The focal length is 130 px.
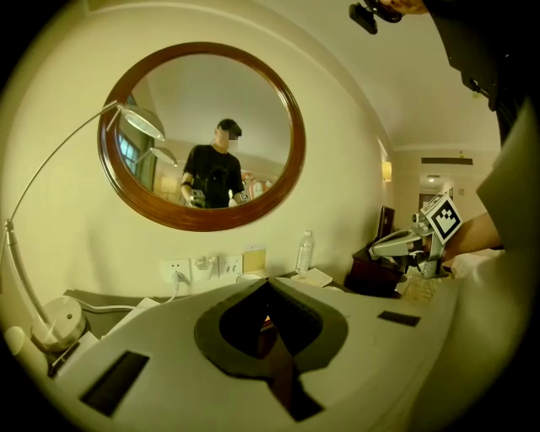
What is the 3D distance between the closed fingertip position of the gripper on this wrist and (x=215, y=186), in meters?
0.358

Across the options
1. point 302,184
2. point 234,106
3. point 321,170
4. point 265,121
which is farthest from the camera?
point 321,170

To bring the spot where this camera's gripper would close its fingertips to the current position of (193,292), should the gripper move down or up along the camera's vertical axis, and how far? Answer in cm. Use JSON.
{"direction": "down", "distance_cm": 23.2}

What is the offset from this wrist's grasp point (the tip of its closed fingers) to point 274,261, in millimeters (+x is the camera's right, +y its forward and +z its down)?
(35, 452, 165)

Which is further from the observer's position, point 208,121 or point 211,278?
point 211,278

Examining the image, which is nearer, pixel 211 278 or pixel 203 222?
pixel 203 222

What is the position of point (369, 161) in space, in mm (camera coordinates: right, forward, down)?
(1185, 1148, -598)

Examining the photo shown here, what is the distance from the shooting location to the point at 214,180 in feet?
1.272

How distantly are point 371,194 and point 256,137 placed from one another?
1.503m

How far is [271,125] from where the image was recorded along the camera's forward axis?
469 millimetres

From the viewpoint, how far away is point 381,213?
1.009 meters

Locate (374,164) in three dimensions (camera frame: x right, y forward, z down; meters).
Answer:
(1.361, 1.250, -0.628)

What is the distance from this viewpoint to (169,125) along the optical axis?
0.294 metres

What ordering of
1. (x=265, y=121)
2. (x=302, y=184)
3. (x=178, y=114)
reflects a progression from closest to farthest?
(x=178, y=114) < (x=265, y=121) < (x=302, y=184)

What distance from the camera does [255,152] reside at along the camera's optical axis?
449 millimetres

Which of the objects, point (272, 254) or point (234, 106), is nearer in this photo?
point (234, 106)

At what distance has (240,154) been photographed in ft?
1.391

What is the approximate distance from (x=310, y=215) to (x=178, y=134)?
0.659 m

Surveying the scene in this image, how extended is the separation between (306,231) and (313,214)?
127mm

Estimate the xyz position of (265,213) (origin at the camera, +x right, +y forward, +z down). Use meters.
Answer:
(0.000, 0.479, -0.005)

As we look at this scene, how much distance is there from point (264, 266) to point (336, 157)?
2.605ft

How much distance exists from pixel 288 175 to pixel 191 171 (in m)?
0.364

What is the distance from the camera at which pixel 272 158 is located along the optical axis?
489 millimetres

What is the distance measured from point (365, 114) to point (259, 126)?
5.600ft

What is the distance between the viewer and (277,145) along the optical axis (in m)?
0.496

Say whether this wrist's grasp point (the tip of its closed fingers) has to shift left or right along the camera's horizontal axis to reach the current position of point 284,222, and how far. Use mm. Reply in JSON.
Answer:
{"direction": "right", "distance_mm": 79}

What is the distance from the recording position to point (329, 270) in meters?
0.856
